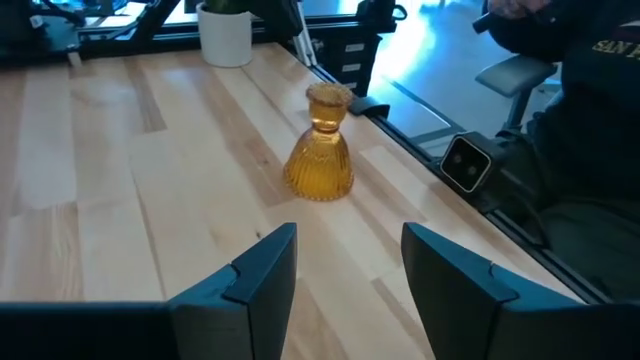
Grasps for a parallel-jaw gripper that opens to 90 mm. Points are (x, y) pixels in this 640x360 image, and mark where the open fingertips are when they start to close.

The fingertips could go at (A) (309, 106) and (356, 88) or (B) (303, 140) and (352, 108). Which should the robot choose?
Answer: B

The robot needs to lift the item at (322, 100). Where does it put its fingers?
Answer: [[291, 124], [359, 132]]

